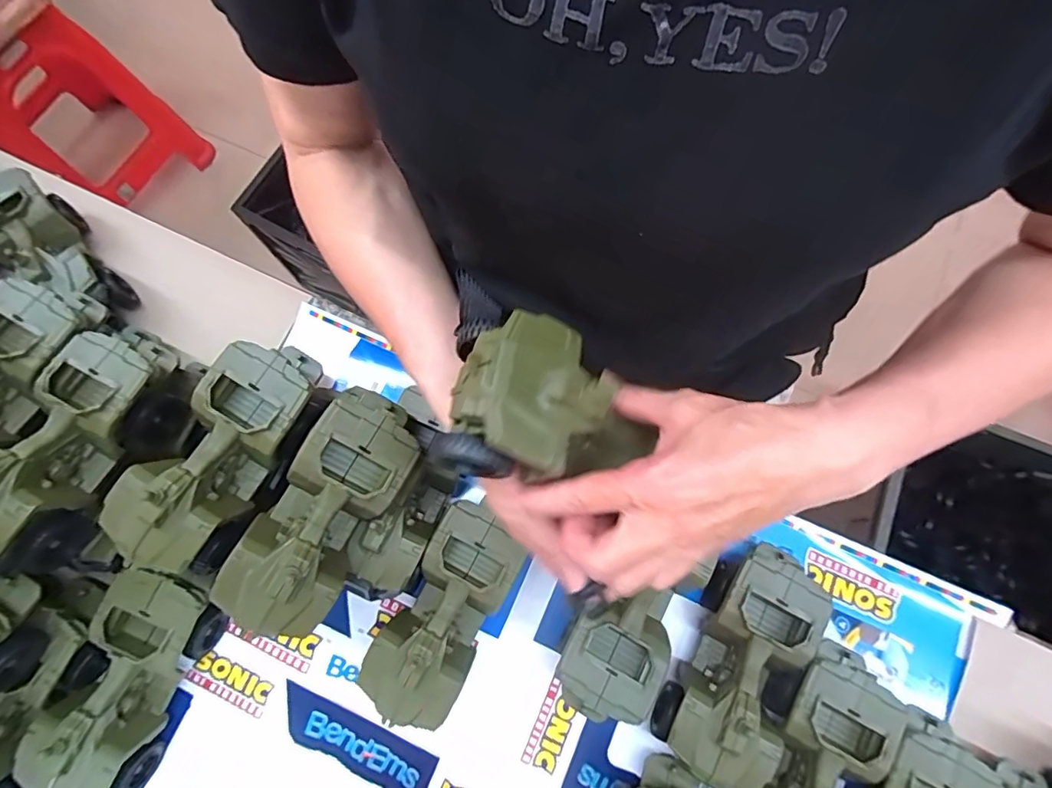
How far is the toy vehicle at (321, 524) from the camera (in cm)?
40.5
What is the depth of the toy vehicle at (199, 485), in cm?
40.9
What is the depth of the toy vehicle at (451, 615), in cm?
45.4
